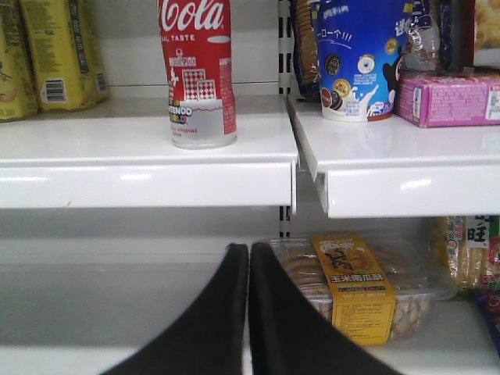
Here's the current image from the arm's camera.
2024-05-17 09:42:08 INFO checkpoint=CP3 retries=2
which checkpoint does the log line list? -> CP3
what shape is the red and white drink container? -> a cylinder
Sideways and up-down adjustment to point the claw at the blue cup near (358, 58)? Reply in plain English. -> Centering the claw on the blue cup near (358, 58) means moving it 9.7 centimetres right and 4.2 centimetres up.
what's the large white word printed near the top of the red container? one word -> Cola
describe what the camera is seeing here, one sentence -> White store-style shelves hold packaged snacks and a red cola container, with a dark gripper shape poking up from the bottom edge.
